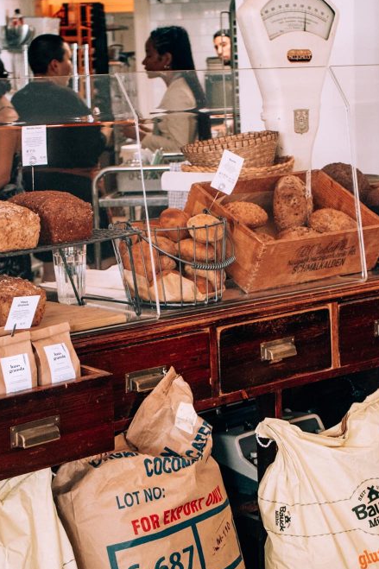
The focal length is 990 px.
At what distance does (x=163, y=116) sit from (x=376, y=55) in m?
1.36

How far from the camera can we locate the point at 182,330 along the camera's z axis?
6.43ft

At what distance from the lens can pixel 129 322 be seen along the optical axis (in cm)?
194

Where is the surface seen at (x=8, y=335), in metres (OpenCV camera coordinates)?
(-0.31, 0.09, 1.71)

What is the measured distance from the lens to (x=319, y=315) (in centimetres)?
213

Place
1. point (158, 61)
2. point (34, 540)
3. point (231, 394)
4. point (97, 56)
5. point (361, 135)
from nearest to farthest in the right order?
point (34, 540)
point (231, 394)
point (361, 135)
point (158, 61)
point (97, 56)

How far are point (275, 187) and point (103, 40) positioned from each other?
24.2 ft

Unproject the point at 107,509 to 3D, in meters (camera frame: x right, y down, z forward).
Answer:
(-0.14, 0.39, 1.75)

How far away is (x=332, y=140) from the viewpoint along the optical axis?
2.67m

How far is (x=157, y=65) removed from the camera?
4674 mm

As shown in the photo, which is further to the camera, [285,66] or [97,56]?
[97,56]

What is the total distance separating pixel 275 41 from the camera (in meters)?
2.36

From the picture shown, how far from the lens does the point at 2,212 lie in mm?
1848

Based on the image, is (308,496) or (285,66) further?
(285,66)

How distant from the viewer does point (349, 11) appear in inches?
133

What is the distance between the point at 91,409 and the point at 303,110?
42.5 inches

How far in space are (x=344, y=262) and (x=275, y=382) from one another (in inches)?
13.9

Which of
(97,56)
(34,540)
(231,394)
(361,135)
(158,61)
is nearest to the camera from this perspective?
(34,540)

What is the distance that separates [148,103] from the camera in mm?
2257

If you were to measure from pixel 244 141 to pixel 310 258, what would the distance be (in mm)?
324

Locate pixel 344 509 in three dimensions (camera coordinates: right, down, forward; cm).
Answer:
(30, 44, 195)

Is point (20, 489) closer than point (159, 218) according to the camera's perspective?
Yes

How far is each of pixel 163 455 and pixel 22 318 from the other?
0.38 meters
